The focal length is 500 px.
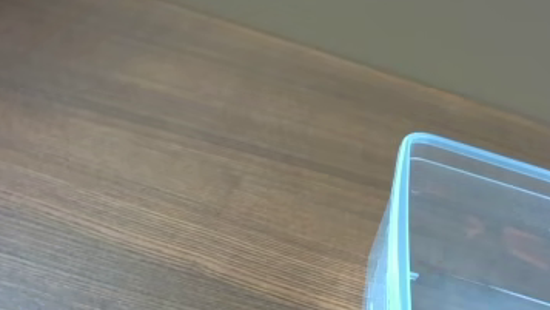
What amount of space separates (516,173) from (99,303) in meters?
0.255

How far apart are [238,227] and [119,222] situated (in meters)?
0.076

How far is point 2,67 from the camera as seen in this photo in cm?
44.1

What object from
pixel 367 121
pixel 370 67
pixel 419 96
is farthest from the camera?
pixel 370 67

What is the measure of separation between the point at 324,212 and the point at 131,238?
139mm

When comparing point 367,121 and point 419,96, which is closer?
point 367,121

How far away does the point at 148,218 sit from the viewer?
1.098 feet

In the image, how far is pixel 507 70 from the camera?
22.82 inches

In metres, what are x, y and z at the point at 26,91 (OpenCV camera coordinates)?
(-0.198, -0.050, 0.421)

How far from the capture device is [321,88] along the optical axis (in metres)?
0.538

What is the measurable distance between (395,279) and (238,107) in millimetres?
299

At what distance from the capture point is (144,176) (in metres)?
0.367

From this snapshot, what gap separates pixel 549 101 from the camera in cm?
58.5

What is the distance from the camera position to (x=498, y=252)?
0.330 metres

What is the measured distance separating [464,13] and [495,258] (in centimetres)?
33.1

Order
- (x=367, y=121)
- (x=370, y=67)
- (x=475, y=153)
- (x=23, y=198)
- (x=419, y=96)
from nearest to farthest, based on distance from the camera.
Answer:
(x=475, y=153) → (x=23, y=198) → (x=367, y=121) → (x=419, y=96) → (x=370, y=67)

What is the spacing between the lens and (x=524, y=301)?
13.38 inches

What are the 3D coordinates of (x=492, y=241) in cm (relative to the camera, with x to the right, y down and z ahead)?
(14.8, 5.9, 32.7)

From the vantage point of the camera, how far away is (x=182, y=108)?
450 millimetres

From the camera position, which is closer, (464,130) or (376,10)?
(464,130)

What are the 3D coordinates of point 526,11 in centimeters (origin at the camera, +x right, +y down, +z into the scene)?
(28.1, -16.0, 53.9)

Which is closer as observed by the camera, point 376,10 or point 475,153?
point 475,153

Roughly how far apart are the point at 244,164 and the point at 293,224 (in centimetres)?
7.2
